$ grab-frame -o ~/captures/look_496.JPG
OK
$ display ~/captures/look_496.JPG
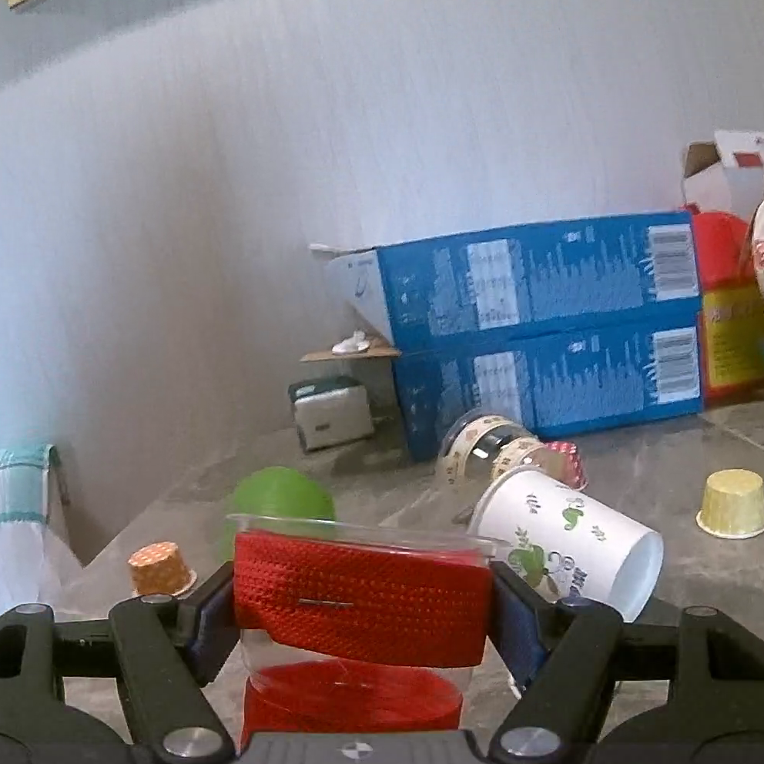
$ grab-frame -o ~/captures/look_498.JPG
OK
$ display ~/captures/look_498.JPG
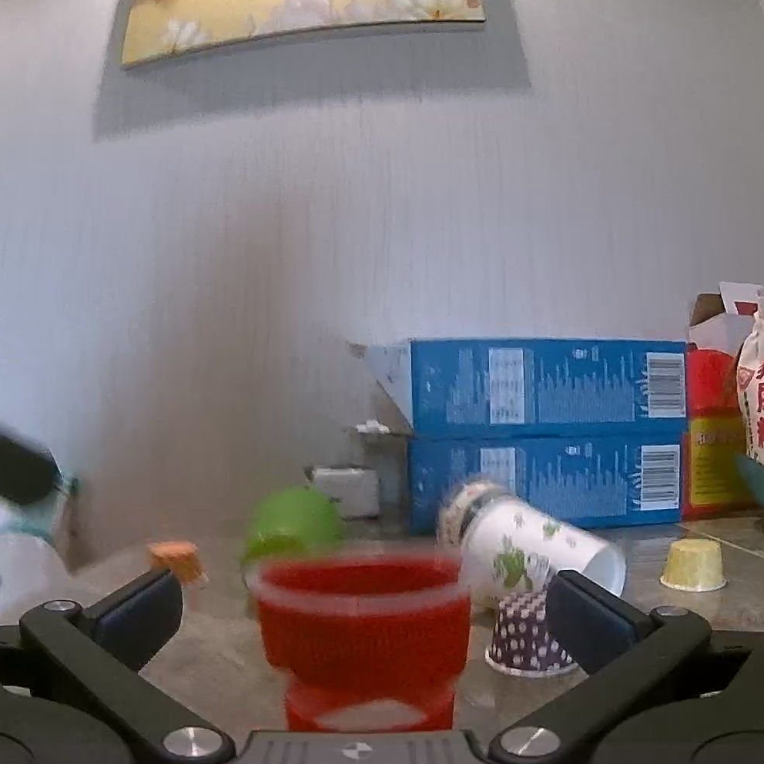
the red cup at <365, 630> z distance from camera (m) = 0.145
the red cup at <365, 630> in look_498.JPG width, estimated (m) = 0.061
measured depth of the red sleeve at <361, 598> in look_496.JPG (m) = 0.119
